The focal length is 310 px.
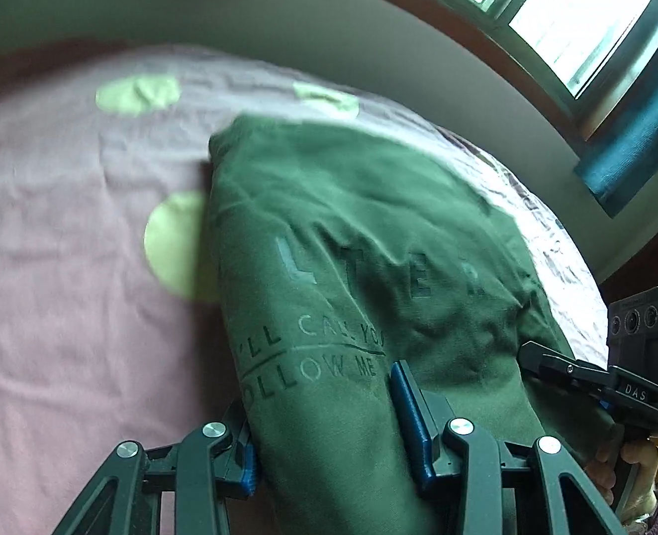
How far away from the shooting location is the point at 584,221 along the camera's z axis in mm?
996

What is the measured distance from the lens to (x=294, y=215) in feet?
0.434

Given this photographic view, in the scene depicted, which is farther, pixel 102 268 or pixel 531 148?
pixel 531 148

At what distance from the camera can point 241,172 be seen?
0.506 ft

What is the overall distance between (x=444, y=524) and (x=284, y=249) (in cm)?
11.3

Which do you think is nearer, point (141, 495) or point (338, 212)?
point (141, 495)

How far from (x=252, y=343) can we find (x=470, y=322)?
0.386ft

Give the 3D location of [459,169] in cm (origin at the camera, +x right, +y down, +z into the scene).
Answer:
(22.8, -17.6, 48.1)

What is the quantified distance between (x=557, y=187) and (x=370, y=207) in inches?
42.51

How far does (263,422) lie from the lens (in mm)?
80

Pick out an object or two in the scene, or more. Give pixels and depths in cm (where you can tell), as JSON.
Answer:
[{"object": "pink bedsheet", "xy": [51, 308]}, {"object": "green t-shirt", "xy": [364, 268], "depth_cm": 13.8}]

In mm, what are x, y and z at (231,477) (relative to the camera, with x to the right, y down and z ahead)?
(-26, 54, 62)

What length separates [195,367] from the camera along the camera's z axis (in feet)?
0.443

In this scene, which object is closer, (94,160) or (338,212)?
(338,212)

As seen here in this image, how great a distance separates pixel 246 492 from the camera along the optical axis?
0.201ft

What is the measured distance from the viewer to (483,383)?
15.0 centimetres

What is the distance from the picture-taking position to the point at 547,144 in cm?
70.8

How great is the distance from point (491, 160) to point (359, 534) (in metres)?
0.693
